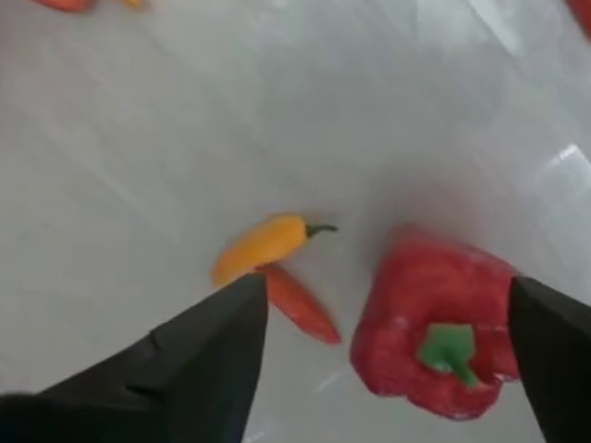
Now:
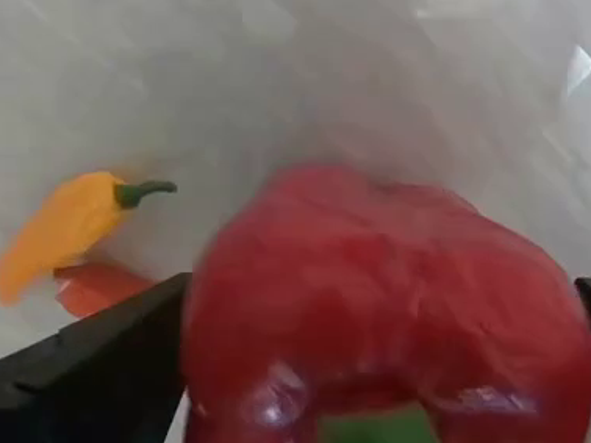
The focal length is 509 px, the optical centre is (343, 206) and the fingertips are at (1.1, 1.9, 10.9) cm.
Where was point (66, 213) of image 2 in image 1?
[275, 236]
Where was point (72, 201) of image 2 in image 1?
[279, 230]
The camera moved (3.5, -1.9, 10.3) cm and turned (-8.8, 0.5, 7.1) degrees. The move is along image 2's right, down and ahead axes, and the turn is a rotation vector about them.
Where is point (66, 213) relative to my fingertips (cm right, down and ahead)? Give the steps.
Match in image 1: (275, 236)
Lens distortion: small
Without the rotation = (275, 236) rotated by (8.8, -0.5, -7.1) degrees = (270, 166)
Disparity in x = 270 - 66 = 204 px
Pixels from centre = 270 - 343 = -73 px
Depth = (focal length × move right - pixels from centre × move ahead) / disparity = (509 × 3.5 - (-73) × 10.3) / 204 = (1781.5 - (-751.9)) / 204 = 2533.4 / 204 = 12.4 cm
Right of the camera = (x - centre x) × depth / focal length = (66 - 343) × 12.4 / 509 = -6.7 cm
Down from the camera = (y - centre y) × depth / focal length = (213 - 206) × 12.4 / 509 = 0.2 cm
Offset = (right, down, depth) - fingertips = (-6.7, 0.2, 12.4) - (1.1, 1.9, 10.9) = (-7.8, -1.7, 1.5) cm
If I closed now, would that point be between the fingertips? no
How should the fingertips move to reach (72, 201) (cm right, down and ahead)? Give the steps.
Match in image 1: (279, 230)
Lens distortion: small
Without the rotation = (279, 230) rotated by (8.8, -0.5, -7.1) degrees = (273, 160)
Disparity in x = 273 - 72 = 201 px
Pixels from centre = 273 - 343 = -70 px
Depth = (focal length × move right - pixels from centre × move ahead) / disparity = (509 × 3.5 - (-70) × 10.3) / 201 = (1781.5 - (-721)) / 201 = 2502.5 / 201 = 12.5 cm
Right of the camera = (x - centre x) × depth / focal length = (72 - 343) × 12.5 / 509 = -6.7 cm
Down from the camera = (y - centre y) × depth / focal length = (201 - 206) × 12.5 / 509 = -0.1 cm
Offset = (right, down, depth) - fingertips = (-6.7, -0.1, 12.5) - (1.1, 1.9, 10.9) = (-7.8, -2.0, 1.6) cm
If I closed now, would that point be between the fingertips? no
